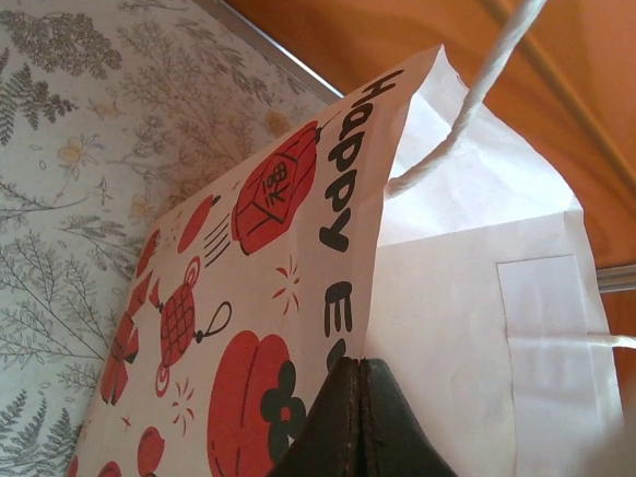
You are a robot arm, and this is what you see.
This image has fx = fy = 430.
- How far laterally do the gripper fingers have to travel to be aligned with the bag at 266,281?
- left: 3.3 cm
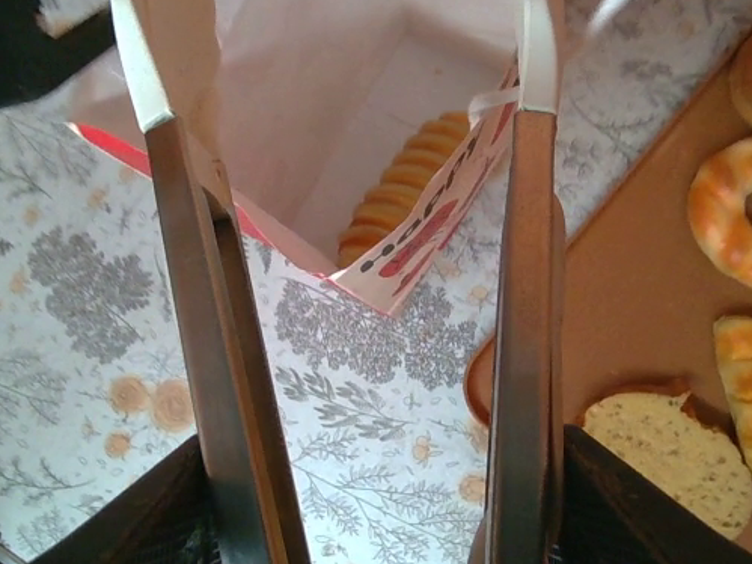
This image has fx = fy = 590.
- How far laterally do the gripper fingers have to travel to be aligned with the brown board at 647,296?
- right: 18.6 cm
